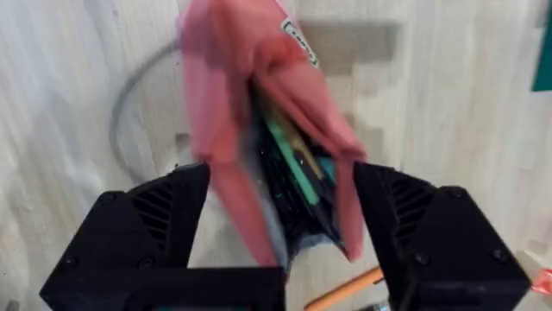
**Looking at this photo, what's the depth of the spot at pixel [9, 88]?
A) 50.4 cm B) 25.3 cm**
B) 25.3 cm

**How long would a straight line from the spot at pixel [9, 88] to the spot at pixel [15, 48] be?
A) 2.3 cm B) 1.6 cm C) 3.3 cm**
C) 3.3 cm

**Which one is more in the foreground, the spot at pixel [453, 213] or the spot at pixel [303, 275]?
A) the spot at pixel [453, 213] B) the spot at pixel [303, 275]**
A) the spot at pixel [453, 213]

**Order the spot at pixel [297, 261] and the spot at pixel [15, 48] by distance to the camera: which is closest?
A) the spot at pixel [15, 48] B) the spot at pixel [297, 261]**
A) the spot at pixel [15, 48]

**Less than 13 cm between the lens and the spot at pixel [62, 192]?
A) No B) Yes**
A) No

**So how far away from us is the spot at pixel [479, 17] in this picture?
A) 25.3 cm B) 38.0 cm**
A) 25.3 cm

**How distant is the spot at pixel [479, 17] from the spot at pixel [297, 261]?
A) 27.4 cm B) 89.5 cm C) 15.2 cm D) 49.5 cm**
A) 27.4 cm

